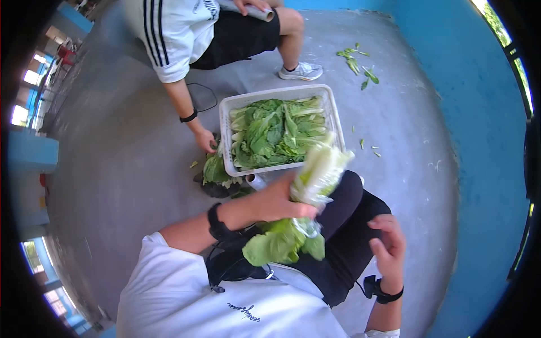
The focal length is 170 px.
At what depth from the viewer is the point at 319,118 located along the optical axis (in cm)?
85.2

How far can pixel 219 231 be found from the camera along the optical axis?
282mm

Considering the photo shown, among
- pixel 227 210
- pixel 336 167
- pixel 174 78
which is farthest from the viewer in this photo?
pixel 174 78

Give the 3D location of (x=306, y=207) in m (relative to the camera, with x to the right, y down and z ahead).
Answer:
(0.048, 0.068, 0.241)

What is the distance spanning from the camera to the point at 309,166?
226 mm

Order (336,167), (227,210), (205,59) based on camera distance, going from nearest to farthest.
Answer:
(336,167) < (227,210) < (205,59)

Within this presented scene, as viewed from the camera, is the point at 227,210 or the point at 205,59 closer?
the point at 227,210

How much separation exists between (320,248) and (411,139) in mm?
1289

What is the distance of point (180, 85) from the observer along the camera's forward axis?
47.2 cm

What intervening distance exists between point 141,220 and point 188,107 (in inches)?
43.40

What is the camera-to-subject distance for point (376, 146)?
1021 millimetres

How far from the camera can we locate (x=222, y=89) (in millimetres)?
903

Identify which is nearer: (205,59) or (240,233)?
(240,233)

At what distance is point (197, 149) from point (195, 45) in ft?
2.248

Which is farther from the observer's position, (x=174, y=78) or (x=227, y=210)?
(x=174, y=78)

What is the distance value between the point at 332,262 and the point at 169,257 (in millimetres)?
435

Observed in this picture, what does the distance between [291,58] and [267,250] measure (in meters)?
0.877

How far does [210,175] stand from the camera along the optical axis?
29.86 inches

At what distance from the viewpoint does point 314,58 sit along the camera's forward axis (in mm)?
1074

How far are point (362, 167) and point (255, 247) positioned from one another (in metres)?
0.932

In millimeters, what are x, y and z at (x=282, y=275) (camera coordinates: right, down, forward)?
(24, 282, 359)

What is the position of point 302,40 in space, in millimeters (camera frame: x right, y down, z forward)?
(133, -549, 650)

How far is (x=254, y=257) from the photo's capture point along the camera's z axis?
0.282 meters
